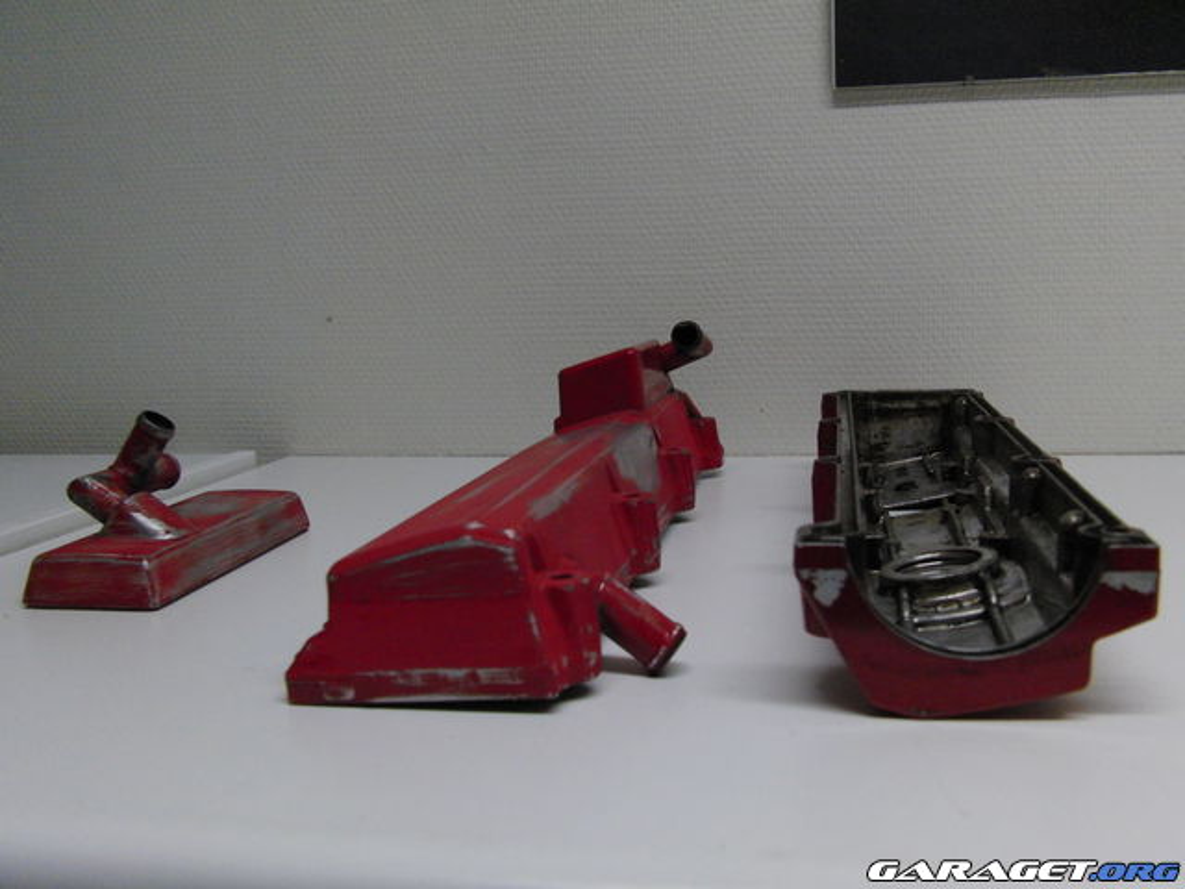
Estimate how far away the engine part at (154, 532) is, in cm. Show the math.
Edges: (23, 601), (307, 515)
True size ≈ 14.6 cm
Size in the image = √((307 - 23)² + (601 - 515)²) = 297 px
Focal length ≈ 1230 px
Distance = focal length · true size / size in the image = 1230 · 14.6 / 297 = 60.5 cm
